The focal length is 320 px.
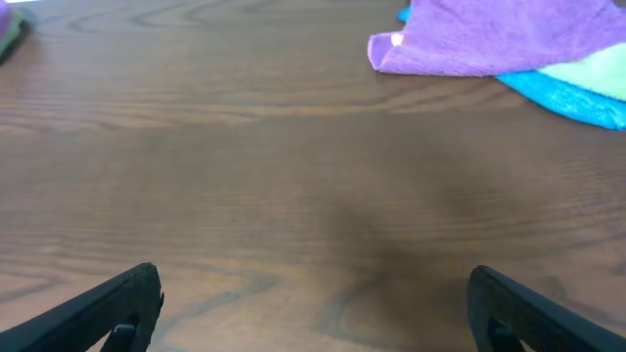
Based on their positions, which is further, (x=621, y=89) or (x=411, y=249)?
(x=621, y=89)

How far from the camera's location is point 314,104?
0.368 m

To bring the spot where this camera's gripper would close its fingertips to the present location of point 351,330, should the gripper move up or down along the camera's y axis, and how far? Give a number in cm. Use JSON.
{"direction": "down", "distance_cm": 8.1}

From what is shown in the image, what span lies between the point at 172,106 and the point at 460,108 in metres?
0.336

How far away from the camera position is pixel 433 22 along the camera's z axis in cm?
38.3

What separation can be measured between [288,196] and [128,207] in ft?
0.527

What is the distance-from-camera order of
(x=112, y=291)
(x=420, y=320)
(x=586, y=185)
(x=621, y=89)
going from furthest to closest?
(x=621, y=89) → (x=586, y=185) → (x=420, y=320) → (x=112, y=291)

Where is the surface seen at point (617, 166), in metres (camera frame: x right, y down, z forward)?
(0.277, -0.007, 0.283)

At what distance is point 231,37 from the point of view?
46.0cm

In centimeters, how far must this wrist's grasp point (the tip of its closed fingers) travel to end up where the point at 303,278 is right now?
17.1

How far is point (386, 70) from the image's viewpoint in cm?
37.7

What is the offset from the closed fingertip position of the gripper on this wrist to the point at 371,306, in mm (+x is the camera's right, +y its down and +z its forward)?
(47, 66, 147)

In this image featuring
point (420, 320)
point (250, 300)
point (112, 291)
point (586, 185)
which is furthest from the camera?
point (586, 185)

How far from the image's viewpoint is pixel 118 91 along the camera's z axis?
0.418 metres

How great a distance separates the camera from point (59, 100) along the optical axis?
42.1cm

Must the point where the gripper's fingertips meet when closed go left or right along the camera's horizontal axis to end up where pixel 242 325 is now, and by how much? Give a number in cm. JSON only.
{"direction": "left", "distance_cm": 5.2}

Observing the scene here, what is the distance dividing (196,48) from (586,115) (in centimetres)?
47.6

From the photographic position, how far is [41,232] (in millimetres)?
308

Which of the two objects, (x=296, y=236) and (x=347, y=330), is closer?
(x=347, y=330)

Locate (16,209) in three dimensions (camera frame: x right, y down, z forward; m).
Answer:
(-0.305, 0.037, 0.326)

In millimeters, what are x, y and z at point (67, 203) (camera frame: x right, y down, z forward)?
(-251, 30, 324)

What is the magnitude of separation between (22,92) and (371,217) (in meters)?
0.506

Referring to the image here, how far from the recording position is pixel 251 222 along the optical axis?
11.48 inches

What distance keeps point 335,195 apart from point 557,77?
0.901ft

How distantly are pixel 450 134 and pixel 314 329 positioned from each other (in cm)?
22.8

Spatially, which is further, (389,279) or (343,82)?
(343,82)

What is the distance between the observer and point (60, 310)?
68 mm
